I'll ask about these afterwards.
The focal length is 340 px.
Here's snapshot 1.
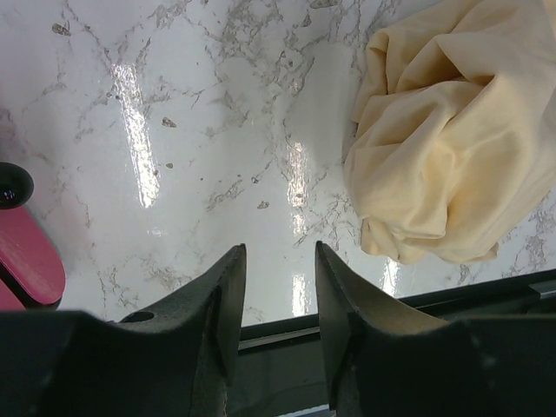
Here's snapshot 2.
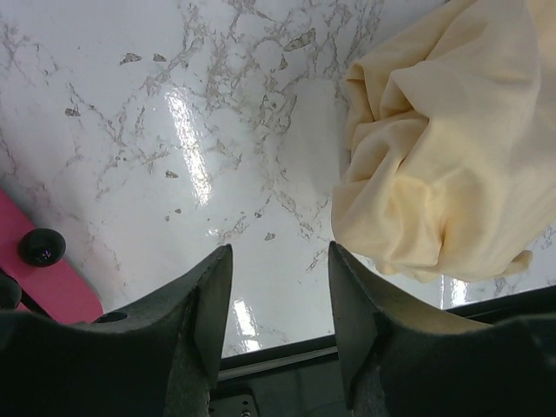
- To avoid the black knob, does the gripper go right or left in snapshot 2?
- right
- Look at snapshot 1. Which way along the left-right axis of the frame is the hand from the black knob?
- right
